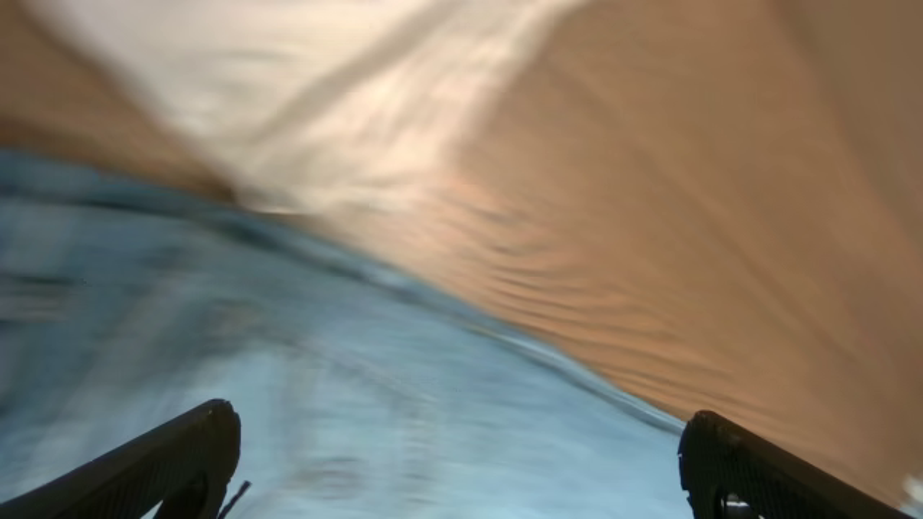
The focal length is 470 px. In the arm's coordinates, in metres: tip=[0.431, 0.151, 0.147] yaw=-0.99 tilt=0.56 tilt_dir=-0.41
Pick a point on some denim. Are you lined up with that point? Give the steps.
Denim: at (421, 415)
Spot straight below the gripper: (314, 282)
Error right in the image ≈ 0.056 m
Error up in the image ≈ -0.084 m
Image right, in the arm's axes = (cos(yaw), sin(yaw)) = (cos(-0.99), sin(-0.99)) = (0.549, -0.836)
Image up, in the arm's axes = (-sin(yaw), cos(yaw)) = (0.836, 0.549)
Move = error right × image right + error up × image up = 0.056 × (0.549, -0.836) + (-0.084) × (0.836, 0.549) = (-0.039, -0.093) m
Goal = tip + move = (0.431, 0.151) + (-0.039, -0.093) = (0.392, 0.058) m
Length of the move = √((-0.039)² + (-0.093)²) = 0.101 m
Lined up (within 0.02 m)? 0.101 ≥ 0.02, so no
